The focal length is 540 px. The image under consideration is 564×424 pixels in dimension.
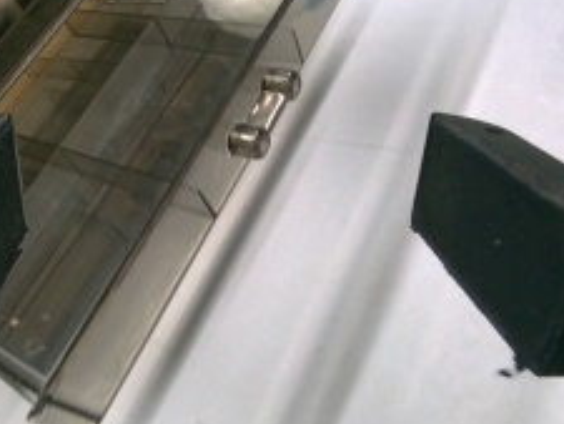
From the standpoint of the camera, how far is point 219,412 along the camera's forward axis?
21.0 centimetres

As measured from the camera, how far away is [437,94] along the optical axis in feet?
0.859

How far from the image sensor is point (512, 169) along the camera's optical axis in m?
0.090

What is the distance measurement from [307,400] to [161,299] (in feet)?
0.236

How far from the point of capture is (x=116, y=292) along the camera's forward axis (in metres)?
0.145

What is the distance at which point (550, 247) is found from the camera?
83mm

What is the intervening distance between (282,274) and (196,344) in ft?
0.152

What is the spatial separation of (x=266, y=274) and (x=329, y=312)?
3.2 cm

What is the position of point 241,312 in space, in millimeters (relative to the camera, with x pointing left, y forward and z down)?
(18, 231, 42)

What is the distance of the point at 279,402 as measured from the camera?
206 mm

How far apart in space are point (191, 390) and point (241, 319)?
0.035 metres

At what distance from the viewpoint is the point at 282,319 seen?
224 millimetres

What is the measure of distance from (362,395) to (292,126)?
0.136 m

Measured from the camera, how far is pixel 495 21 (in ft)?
0.901

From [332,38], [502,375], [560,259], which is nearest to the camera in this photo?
[560,259]

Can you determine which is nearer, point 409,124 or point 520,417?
point 520,417

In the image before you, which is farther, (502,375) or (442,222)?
(502,375)

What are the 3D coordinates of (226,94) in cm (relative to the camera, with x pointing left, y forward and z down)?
(1.8, 16.9, -3.7)

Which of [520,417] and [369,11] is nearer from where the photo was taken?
[520,417]

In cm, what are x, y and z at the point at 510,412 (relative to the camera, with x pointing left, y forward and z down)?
(-6.9, 18.4, 6.2)

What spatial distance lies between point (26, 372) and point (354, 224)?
144 millimetres

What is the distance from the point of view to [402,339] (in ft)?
0.675

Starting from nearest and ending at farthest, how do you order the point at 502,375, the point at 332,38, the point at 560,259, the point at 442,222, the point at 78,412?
1. the point at 560,259
2. the point at 442,222
3. the point at 78,412
4. the point at 502,375
5. the point at 332,38
